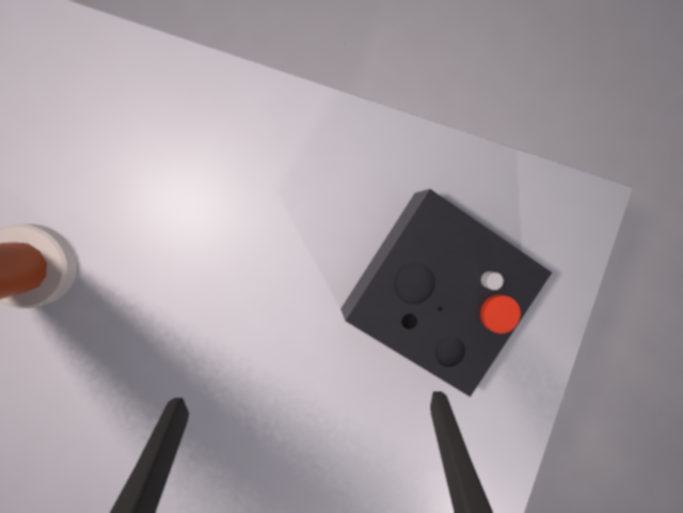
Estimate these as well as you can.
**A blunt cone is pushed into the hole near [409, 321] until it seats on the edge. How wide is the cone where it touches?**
2 centimetres

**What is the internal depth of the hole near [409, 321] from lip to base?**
2 centimetres

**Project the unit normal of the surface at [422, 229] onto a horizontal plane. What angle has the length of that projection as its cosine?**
90 deg

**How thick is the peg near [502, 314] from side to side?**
4 centimetres

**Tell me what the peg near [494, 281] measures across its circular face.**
2 centimetres

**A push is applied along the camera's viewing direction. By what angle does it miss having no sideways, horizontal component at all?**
7 deg

